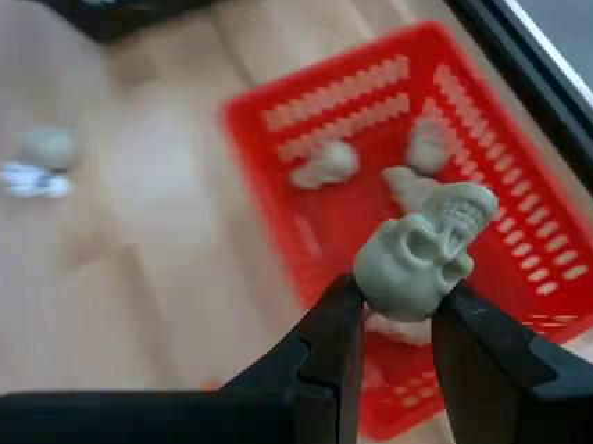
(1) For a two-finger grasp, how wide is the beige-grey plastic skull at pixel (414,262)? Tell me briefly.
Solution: About 0.02m.
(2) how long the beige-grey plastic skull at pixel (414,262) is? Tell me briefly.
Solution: Somewhere around 0.04m.
